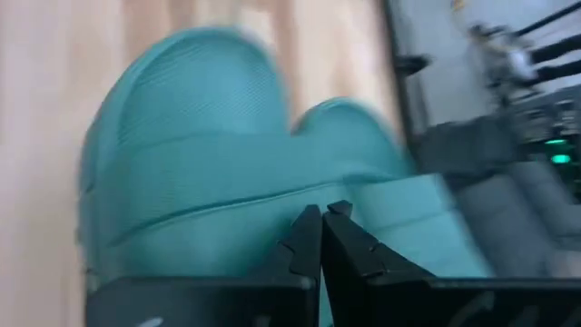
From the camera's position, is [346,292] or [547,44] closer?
[346,292]

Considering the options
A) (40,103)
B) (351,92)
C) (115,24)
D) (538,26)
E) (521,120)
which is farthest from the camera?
(538,26)

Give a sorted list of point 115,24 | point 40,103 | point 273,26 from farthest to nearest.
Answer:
point 273,26, point 115,24, point 40,103

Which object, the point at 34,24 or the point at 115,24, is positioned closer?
the point at 34,24

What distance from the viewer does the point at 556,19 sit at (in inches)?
106.34

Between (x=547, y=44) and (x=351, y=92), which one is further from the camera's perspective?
(x=547, y=44)

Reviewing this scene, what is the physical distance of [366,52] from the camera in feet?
1.582

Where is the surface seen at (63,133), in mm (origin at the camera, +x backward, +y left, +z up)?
(-253, 198, 27)

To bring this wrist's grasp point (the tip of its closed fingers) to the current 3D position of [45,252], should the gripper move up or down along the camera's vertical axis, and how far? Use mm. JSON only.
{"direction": "down", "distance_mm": 51}

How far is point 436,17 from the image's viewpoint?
92.41 inches

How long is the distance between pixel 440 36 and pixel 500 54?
2.518 feet

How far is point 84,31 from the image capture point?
0.276 meters

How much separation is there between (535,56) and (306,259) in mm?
3685

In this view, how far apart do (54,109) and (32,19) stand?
0.270 ft

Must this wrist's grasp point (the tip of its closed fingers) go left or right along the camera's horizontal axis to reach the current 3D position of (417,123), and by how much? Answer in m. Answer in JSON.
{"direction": "right", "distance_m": 0.204}

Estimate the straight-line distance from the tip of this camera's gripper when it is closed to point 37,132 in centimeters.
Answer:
26.5

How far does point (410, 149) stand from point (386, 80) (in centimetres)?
12.3

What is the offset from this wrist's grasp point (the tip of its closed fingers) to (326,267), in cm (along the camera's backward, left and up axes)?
(1.8, 0.0, -1.3)

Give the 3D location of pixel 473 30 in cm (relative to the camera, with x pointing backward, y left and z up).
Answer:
(-265.7, -165.0, 122.3)

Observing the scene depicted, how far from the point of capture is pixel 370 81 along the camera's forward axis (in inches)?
18.67

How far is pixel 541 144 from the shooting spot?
7.652 ft

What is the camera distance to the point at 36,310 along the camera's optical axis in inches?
8.84

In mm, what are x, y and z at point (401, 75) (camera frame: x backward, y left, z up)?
(-503, -188, 153)

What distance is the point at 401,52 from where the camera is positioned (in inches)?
19.83

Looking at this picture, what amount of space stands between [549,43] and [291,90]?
11.300 feet

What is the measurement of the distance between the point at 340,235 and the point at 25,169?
27.7 centimetres

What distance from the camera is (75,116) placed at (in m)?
0.260
